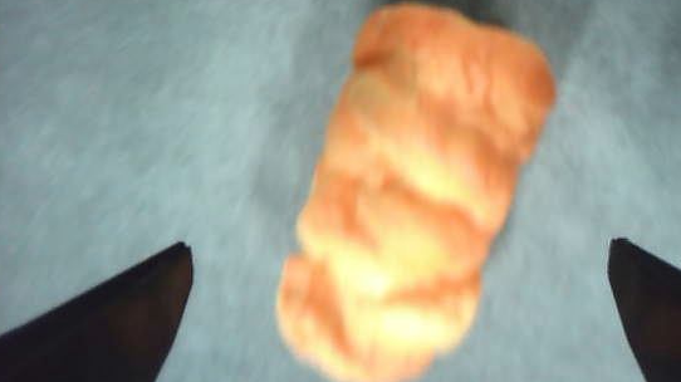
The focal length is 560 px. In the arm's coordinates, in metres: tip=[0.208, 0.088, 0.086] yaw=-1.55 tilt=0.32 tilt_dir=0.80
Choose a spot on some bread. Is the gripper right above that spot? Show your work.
Bread: at (415, 238)
Where the gripper would land: (421, 228)
Gap right in the image ≈ -0.001 m
Gap up in the image ≈ -0.002 m
Image right, in the arm's axes = (cos(yaw), sin(yaw)) = (cos(-1.55), sin(-1.55)) = (0.021, -1.000)
Image up, in the arm's axes = (-sin(yaw), cos(yaw)) = (1.000, 0.021)
Move = gap right · image right + gap up · image up = -0.001 · (0.021, -1.000) + (-0.002) · (1.000, 0.021) = (-0.002, 0.001) m
New position = tip + move = (0.208, 0.088) + (-0.002, 0.001) = (0.206, 0.089) m
Length of the move = √((-0.002)² + 0.001²) = 0.002 m
Lined up (within 0.02 m)? 0.002 < 0.02, so yes
